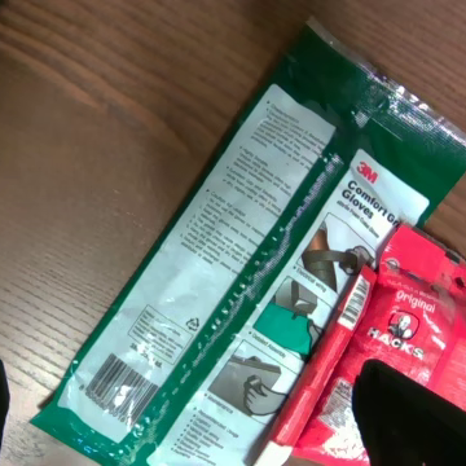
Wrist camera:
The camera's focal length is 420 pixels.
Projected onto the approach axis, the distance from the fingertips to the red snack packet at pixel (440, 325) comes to 128 mm.
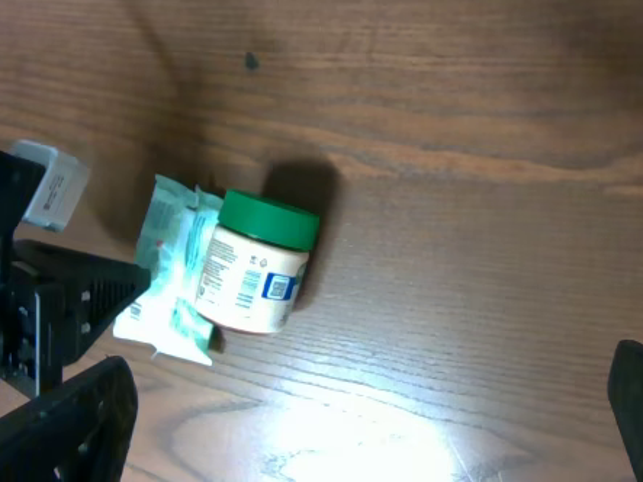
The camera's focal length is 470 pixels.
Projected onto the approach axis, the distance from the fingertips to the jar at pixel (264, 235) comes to 191 mm.
